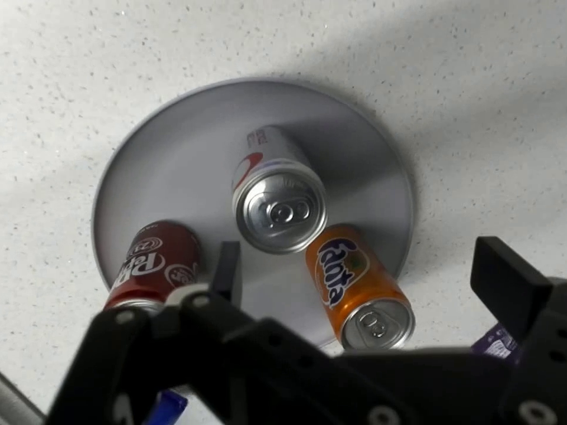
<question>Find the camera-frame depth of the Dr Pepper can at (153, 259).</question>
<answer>29.7 centimeters</answer>
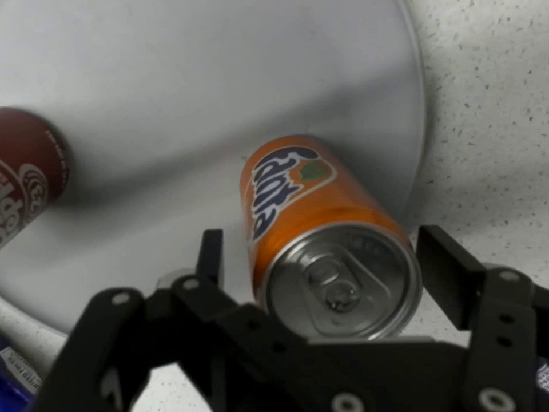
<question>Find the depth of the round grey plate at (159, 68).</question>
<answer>20.3 centimeters</answer>
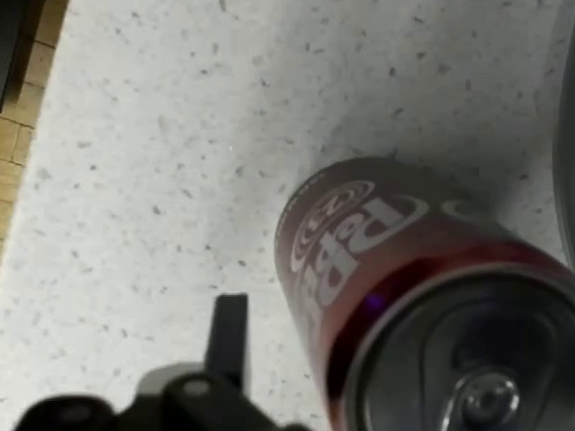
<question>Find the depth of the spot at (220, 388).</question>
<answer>11.7 centimeters</answer>
